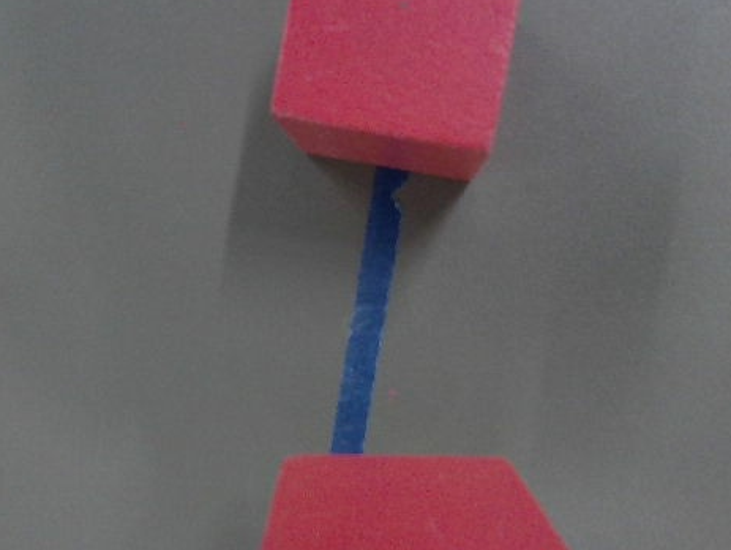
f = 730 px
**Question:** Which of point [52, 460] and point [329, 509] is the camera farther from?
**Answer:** point [52, 460]

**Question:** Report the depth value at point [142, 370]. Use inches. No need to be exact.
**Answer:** 9

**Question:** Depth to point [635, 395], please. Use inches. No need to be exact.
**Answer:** 8

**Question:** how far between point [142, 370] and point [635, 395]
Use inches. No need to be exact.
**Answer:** 6

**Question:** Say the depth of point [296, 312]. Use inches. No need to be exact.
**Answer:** 8

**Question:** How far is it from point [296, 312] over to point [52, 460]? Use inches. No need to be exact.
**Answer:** 4

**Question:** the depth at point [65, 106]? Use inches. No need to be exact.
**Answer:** 9

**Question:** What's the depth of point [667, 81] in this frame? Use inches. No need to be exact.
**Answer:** 8

